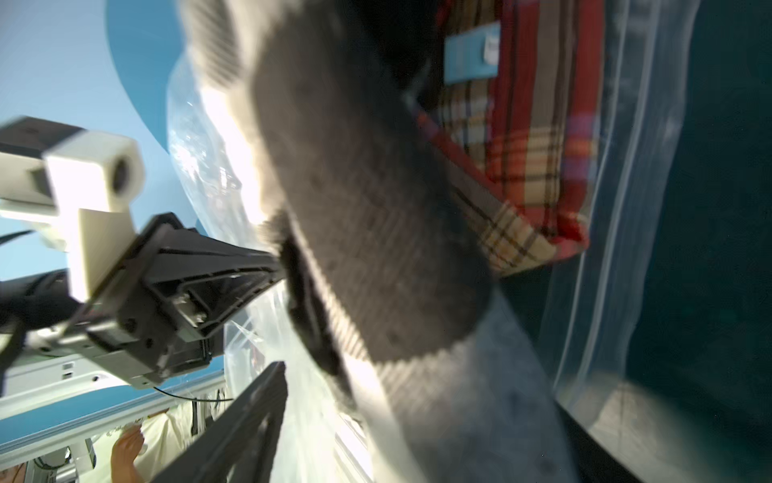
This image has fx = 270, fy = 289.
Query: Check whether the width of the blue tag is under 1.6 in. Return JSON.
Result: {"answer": true}
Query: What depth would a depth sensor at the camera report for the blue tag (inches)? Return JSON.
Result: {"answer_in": 4.7}
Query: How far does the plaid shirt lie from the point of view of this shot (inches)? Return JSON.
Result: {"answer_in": 4.2}
